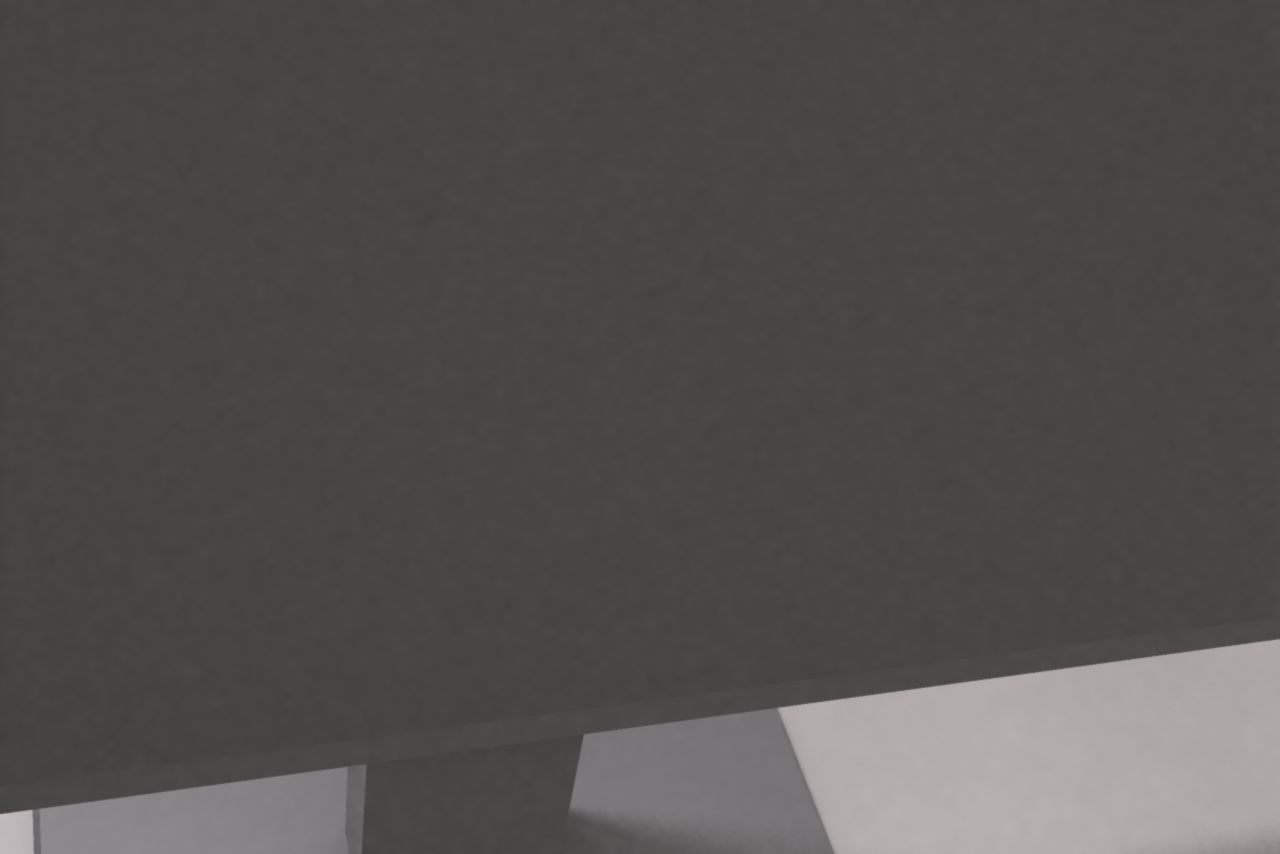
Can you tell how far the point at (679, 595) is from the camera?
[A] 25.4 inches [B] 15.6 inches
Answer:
[B] 15.6 inches
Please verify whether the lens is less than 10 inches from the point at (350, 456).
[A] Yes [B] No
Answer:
[B] No
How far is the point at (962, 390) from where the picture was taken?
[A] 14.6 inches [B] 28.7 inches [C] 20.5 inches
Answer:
[A] 14.6 inches
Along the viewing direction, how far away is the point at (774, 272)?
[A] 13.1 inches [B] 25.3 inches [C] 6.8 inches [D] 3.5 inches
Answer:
[A] 13.1 inches
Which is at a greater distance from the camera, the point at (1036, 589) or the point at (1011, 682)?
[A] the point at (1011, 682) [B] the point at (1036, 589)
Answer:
[A] the point at (1011, 682)
